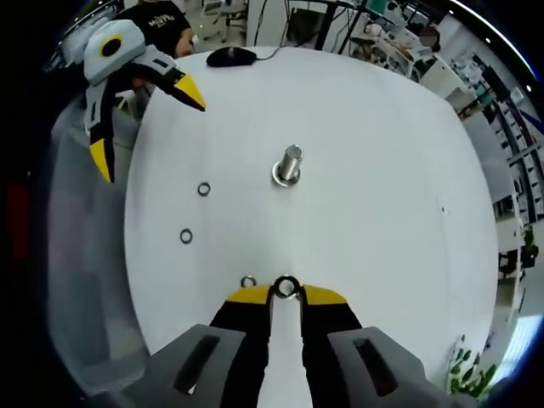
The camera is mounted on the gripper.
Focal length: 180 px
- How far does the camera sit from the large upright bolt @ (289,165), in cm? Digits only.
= 18.6
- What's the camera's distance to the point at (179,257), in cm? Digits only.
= 19.6
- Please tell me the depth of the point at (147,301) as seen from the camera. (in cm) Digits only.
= 17.3
